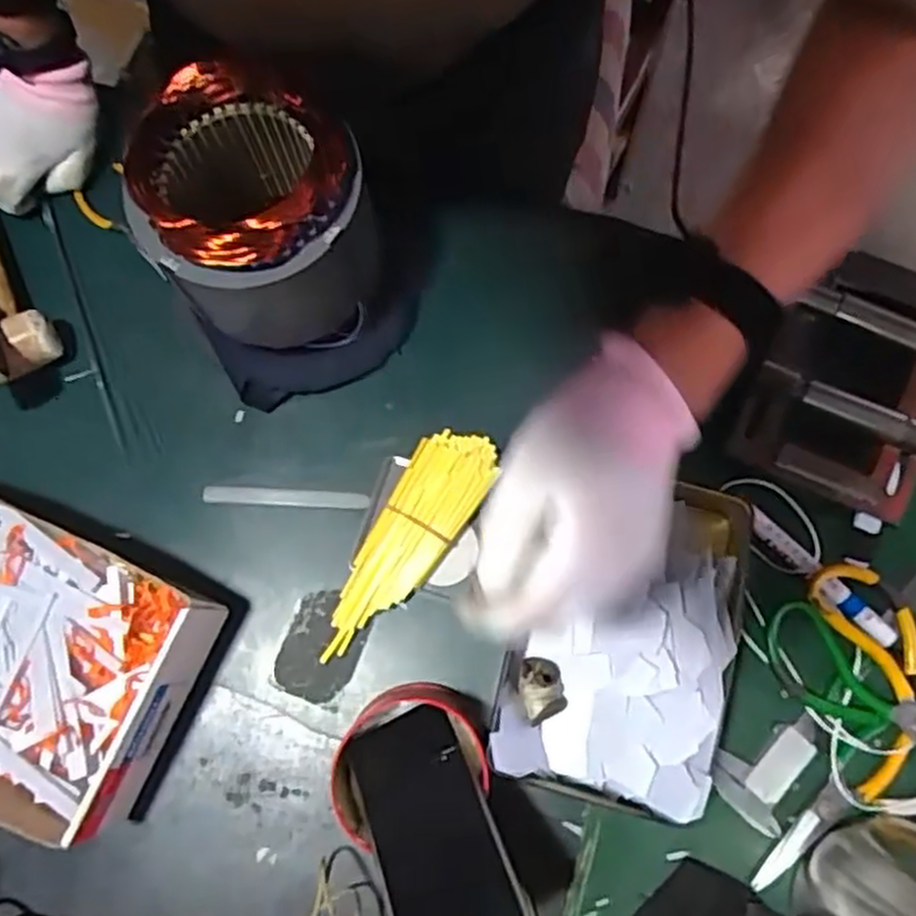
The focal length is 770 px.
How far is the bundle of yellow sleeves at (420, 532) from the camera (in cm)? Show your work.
Endpoints: (460, 433), (325, 664)
Real size ≈ 20.2 cm
Apparent size = √((460 - 325)² + (664 - 433)²) = 268 px
Distance = focal length · real size / apparent size = 770 · 20.2 / 268 = 58.0 cm
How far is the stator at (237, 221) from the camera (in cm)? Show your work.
Endpoints: (246, 66), (246, 344)
Real size ≈ 20.4 cm
Apparent size = 344 - 66 = 278 px
Distance = focal length · real size / apparent size = 770 · 20.4 / 278 = 56.5 cm
